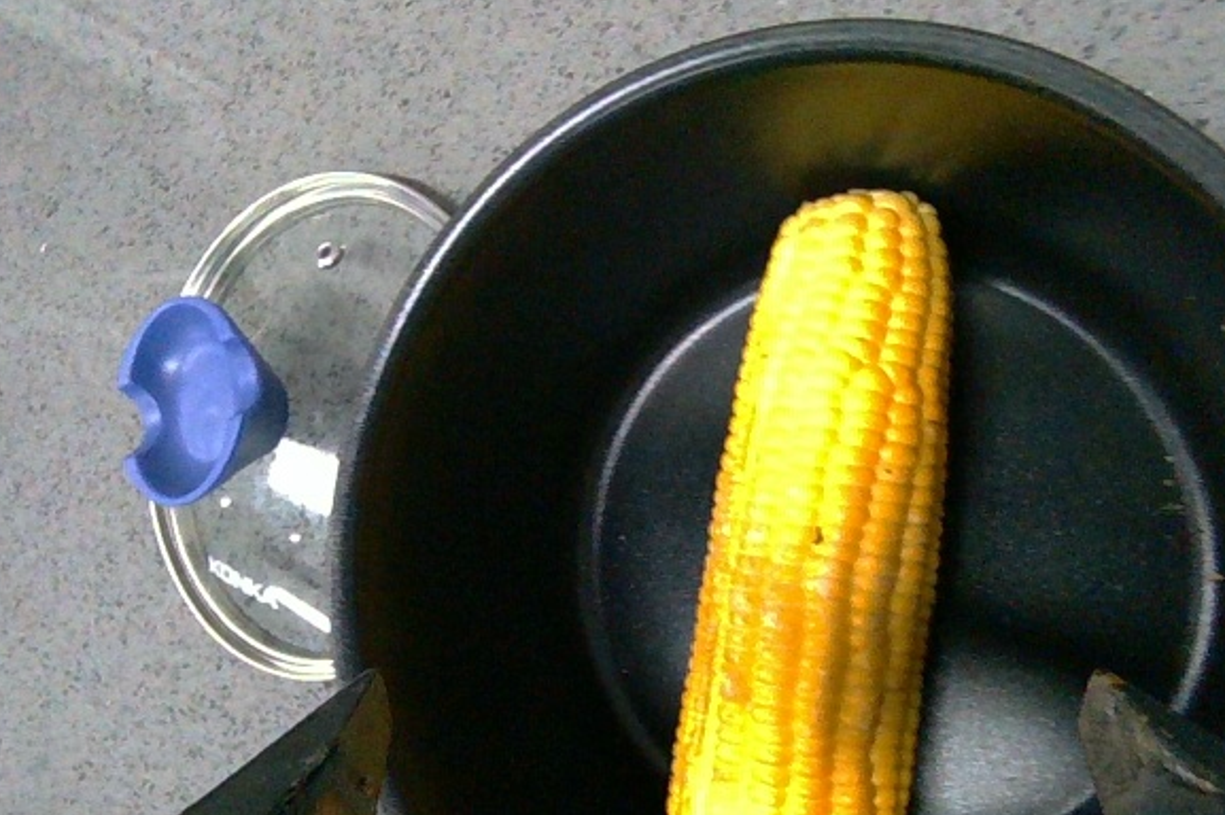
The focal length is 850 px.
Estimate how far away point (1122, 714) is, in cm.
9.2
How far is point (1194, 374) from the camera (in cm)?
16.1
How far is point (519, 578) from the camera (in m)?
0.222
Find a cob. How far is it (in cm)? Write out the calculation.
Position in the image: (818, 557)
Endpoints: (708, 548), (938, 579)
Size in pixels = √((938 - 708)² + (579 - 548)²) = 232 px
Actual size ≈ 4.8 cm
Depth = focal length · actual size / size in pixels = 850 · 4.8 / 232 = 17.6 cm
